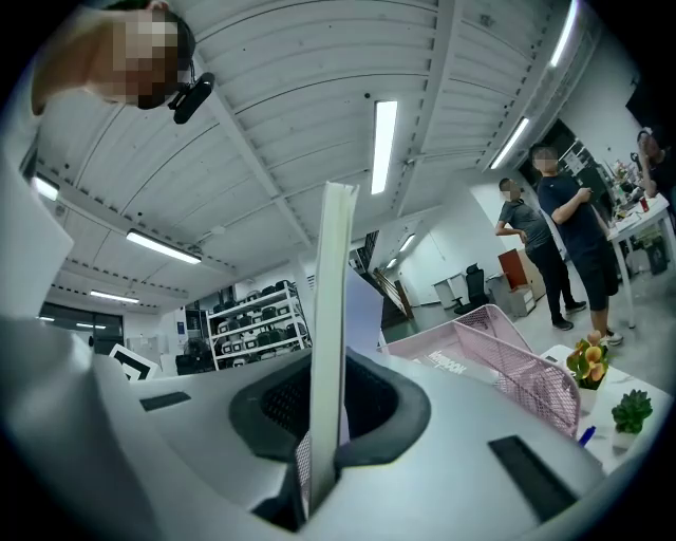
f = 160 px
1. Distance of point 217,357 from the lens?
Looks like 263.4 centimetres.
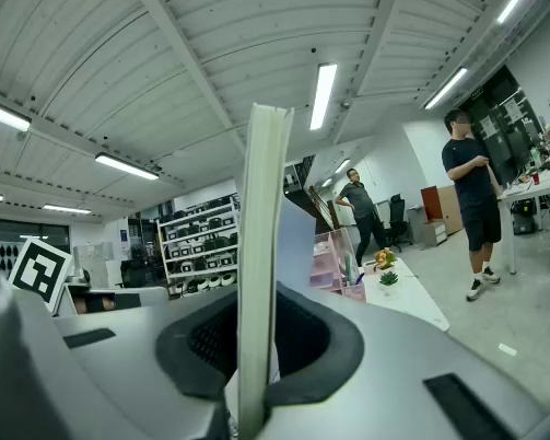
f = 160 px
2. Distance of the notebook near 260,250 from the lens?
Looks like 8.6 centimetres.
